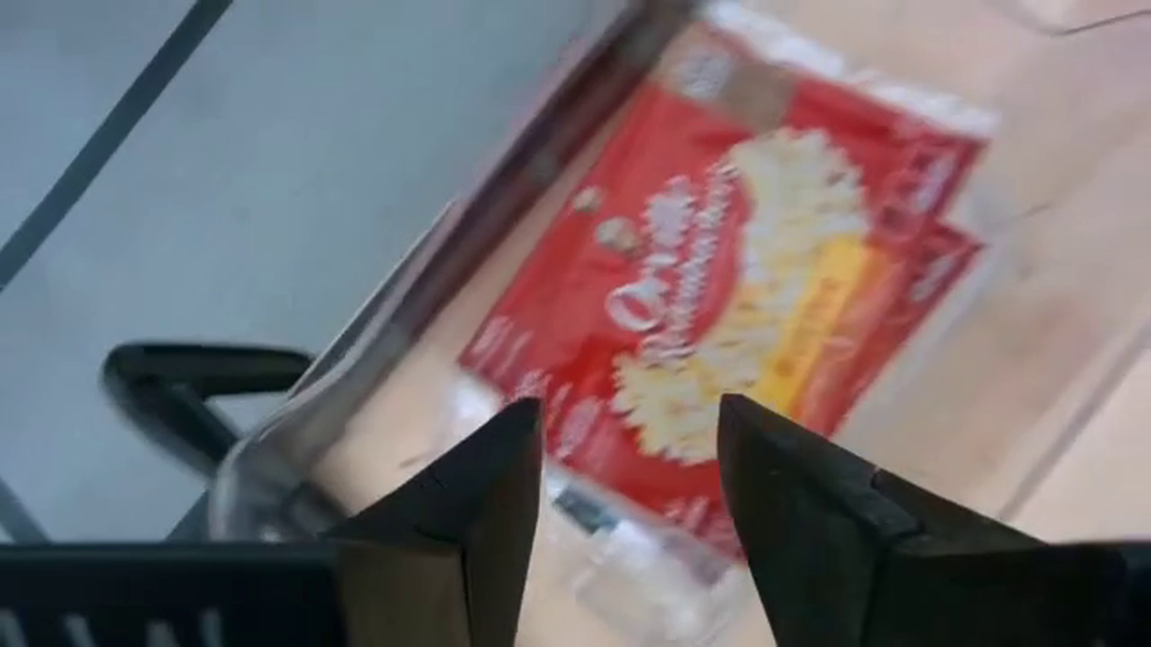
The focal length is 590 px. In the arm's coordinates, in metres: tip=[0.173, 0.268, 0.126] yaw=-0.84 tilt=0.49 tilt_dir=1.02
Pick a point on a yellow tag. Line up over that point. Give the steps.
Yellow tag: pixel (846, 257)
Spot straight below the gripper: (655, 414)
Offset right in the image ≈ 0.065 m
Offset up in the image ≈ 0.053 m
Image right, in the arm's axes = (cos(yaw), sin(yaw)) = (cos(-0.84), sin(-0.84)) = (0.667, -0.745)
Image up, in the arm's axes = (-sin(yaw), cos(yaw)) = (0.745, 0.667)
Move = offset right × image right + offset up × image up = 0.065 × (0.667, -0.745) + 0.053 × (0.745, 0.667) = (0.083, -0.013) m
Goal = tip + move = (0.173, 0.268) + (0.083, -0.013) = (0.256, 0.255) m
Distance to move = √(0.083² + (-0.013)²) = 0.084 m
Already lined up (within 0.02 m)? 0.084 ≥ 0.02, so no
